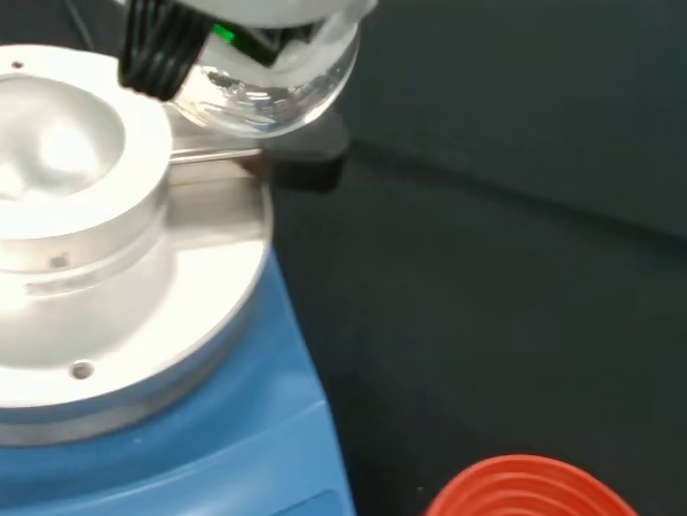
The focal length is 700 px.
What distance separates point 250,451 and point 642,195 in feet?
1.041

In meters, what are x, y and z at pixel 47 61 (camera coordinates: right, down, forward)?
(-0.093, -0.062, 0.223)

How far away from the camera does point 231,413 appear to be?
9.09 inches

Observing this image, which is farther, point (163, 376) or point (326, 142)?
point (326, 142)

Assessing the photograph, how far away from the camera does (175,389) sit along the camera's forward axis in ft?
0.723

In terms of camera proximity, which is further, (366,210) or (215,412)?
(366,210)

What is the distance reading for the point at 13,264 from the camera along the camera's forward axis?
0.194 metres

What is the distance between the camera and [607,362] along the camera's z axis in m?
0.353

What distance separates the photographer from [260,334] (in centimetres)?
25.4

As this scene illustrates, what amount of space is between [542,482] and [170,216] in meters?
0.167

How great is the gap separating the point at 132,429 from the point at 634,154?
36.8 centimetres

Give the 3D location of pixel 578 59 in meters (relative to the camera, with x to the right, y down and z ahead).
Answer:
(0.169, -0.143, 0.507)

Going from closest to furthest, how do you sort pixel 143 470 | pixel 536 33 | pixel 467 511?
pixel 143 470
pixel 467 511
pixel 536 33

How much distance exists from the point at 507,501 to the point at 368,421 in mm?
70

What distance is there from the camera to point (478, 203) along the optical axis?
1.311 feet

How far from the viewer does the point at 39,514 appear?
0.646 ft

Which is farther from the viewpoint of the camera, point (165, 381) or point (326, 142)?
point (326, 142)

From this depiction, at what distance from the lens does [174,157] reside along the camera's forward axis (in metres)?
0.221

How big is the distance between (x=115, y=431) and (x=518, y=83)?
36.3 cm

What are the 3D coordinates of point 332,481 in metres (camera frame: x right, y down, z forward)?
(-0.004, 0.072, 0.227)

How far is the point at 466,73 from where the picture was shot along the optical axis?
46.8cm

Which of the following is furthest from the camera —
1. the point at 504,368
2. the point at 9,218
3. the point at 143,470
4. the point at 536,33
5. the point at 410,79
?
the point at 536,33

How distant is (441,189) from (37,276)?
0.820 feet
